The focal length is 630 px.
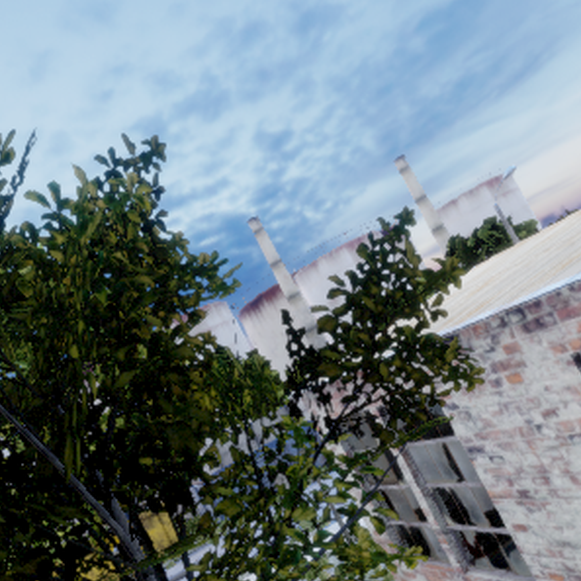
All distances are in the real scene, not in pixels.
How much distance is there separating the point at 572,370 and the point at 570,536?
251 cm

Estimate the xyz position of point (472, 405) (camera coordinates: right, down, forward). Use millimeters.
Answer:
(2441, 1653, 8933)

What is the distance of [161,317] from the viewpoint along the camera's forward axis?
6305 mm

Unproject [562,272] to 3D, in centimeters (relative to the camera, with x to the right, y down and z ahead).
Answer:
(295, -13, 749)

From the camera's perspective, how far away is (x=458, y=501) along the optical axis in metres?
13.8

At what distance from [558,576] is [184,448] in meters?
7.31

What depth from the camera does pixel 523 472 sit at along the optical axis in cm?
857

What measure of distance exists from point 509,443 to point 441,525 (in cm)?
302

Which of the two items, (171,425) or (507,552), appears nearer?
(171,425)

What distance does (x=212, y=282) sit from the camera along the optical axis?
649cm

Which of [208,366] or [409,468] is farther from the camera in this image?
[409,468]

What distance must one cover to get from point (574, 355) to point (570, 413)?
2.51 feet

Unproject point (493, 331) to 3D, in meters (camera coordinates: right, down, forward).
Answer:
(2.43, 0.57, 8.10)

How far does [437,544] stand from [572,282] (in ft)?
28.4

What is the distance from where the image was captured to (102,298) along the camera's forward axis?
263cm

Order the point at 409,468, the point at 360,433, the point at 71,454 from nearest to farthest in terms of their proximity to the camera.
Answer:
the point at 71,454
the point at 409,468
the point at 360,433

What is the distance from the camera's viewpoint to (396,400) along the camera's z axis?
591cm

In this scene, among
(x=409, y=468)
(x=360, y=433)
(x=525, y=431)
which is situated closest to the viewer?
(x=525, y=431)

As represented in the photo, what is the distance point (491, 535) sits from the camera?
13.8m

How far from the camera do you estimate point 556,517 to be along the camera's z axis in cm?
837

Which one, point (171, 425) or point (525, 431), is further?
point (525, 431)

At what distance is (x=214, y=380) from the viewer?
827cm

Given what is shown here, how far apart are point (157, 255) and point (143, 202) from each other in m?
0.79
